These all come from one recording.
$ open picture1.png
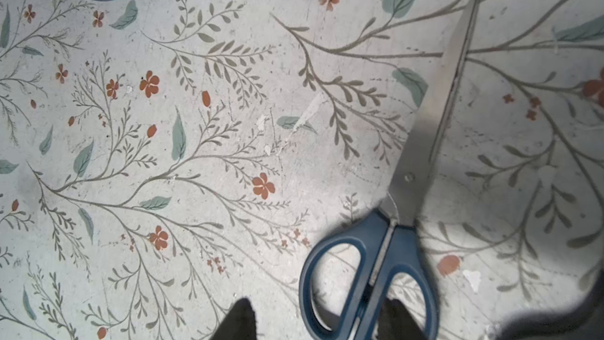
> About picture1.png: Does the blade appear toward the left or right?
right
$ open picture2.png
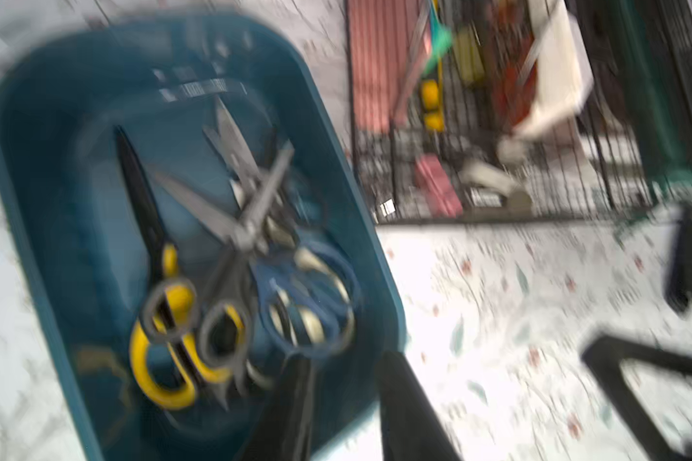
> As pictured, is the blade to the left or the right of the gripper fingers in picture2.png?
left
